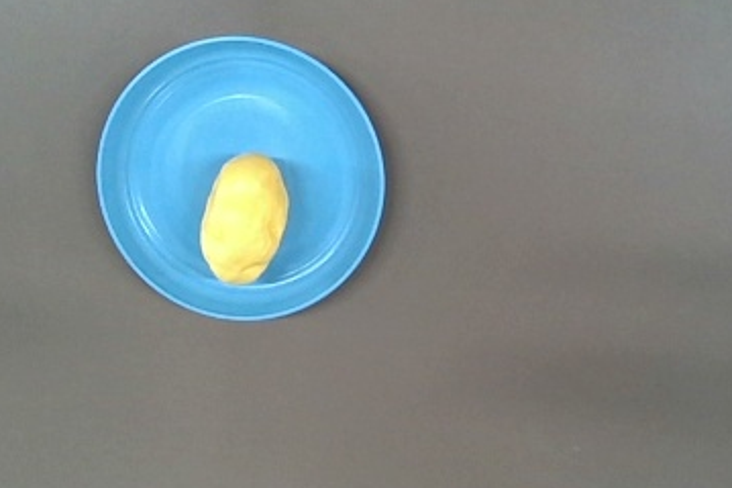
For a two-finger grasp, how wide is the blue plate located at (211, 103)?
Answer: 19.9 centimetres
